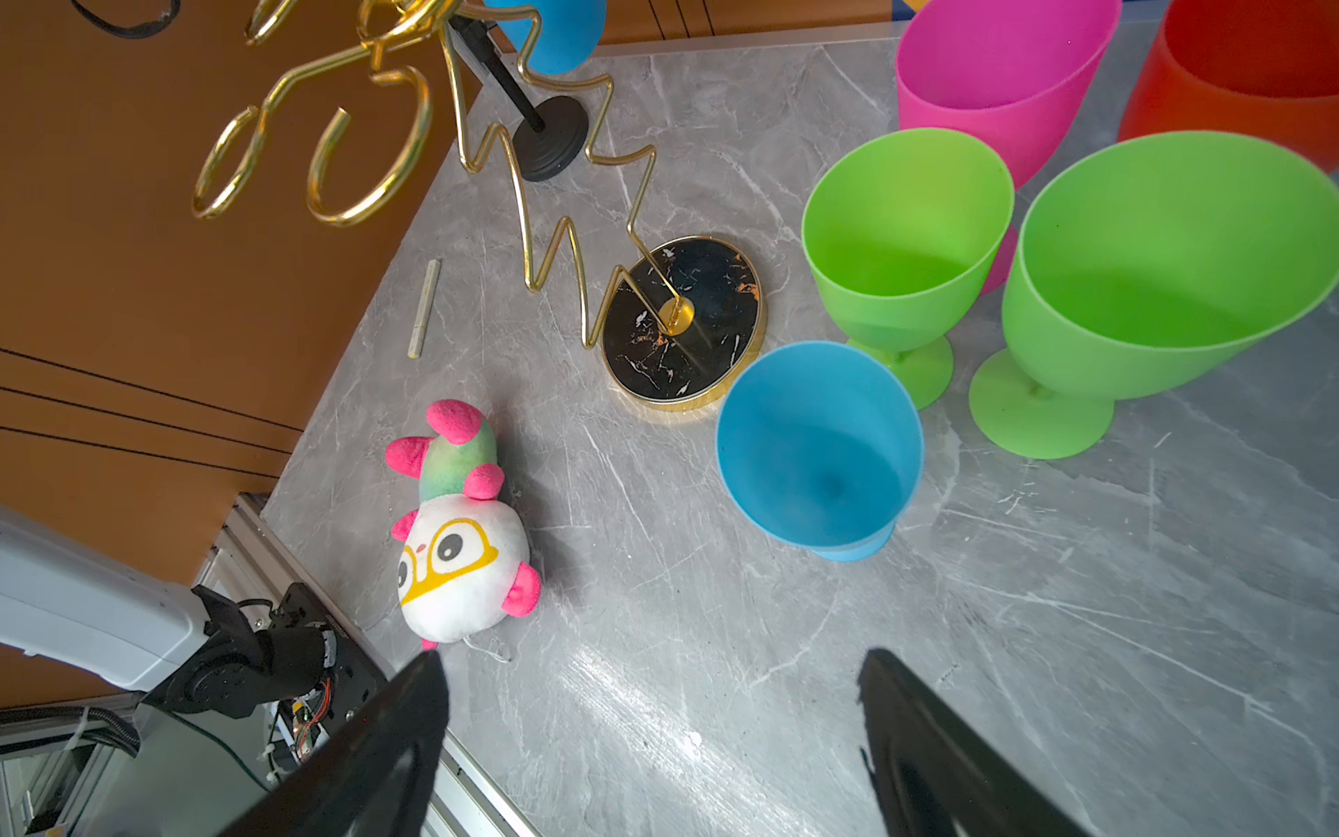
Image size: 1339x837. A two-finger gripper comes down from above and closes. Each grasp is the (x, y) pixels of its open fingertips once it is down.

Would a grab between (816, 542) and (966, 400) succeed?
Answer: No

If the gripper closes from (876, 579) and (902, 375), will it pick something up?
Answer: Yes

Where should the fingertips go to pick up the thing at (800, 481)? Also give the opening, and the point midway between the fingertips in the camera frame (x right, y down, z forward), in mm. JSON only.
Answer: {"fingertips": [[771, 558], [935, 425]], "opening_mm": 90, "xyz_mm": [88, 37, 209]}

